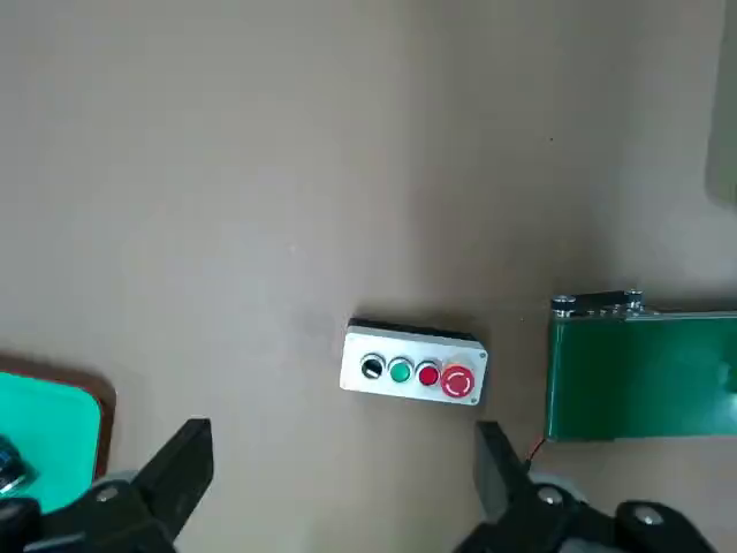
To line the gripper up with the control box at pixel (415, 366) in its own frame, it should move 0.055 meters right and 0.095 meters down.
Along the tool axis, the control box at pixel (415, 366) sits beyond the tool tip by 0.362 meters.
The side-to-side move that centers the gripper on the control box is 0.055 meters right.
